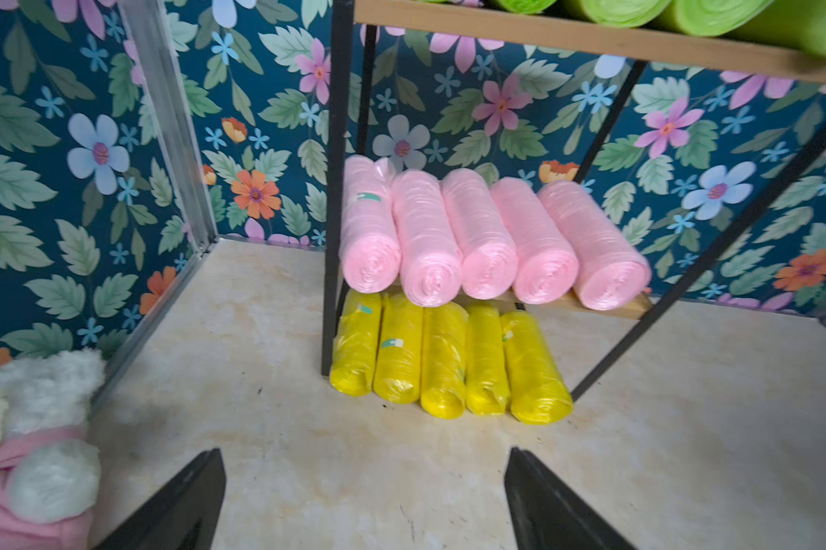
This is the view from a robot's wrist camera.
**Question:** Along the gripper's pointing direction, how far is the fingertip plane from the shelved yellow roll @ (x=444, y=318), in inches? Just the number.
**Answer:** 11.0

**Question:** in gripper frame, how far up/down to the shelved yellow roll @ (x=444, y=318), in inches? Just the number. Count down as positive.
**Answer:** 5.0

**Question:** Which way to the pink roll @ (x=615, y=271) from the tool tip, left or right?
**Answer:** right

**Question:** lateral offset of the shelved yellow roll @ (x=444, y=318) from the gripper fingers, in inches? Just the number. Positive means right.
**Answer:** 3.7

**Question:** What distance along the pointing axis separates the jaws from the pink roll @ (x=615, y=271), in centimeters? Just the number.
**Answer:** 15.5

